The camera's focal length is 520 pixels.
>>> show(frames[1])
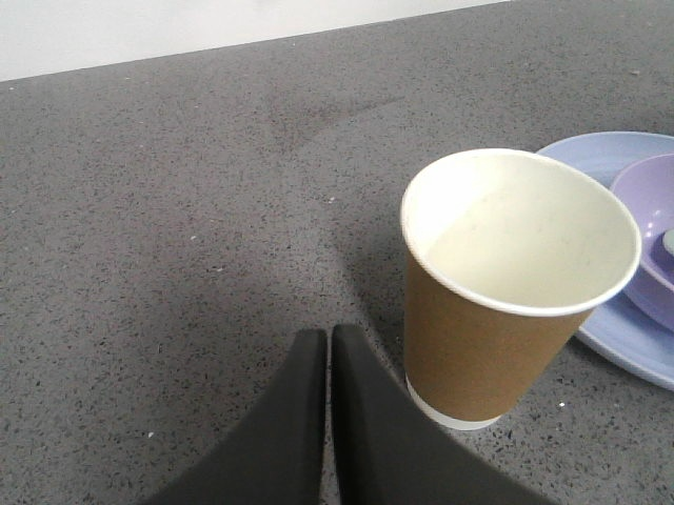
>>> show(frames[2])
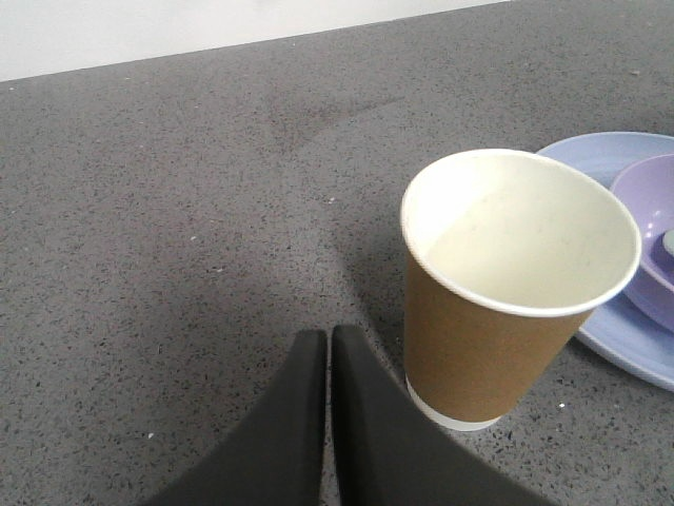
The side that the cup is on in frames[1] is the right.
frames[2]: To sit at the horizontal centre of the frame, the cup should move left.
